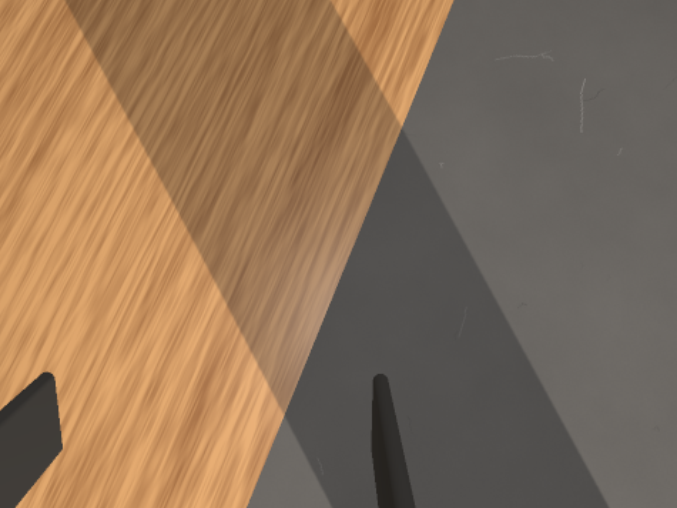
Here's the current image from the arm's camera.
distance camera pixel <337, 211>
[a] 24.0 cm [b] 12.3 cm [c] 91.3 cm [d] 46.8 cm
[a] 24.0 cm
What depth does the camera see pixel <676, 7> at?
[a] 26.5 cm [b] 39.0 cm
[a] 26.5 cm
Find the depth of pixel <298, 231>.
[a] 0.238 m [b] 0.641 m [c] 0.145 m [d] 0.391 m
[a] 0.238 m
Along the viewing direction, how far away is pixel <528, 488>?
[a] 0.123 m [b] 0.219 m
[b] 0.219 m
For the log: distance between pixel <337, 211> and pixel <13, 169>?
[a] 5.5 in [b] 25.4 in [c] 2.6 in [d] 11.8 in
[a] 5.5 in
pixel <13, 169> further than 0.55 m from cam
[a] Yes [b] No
[b] No
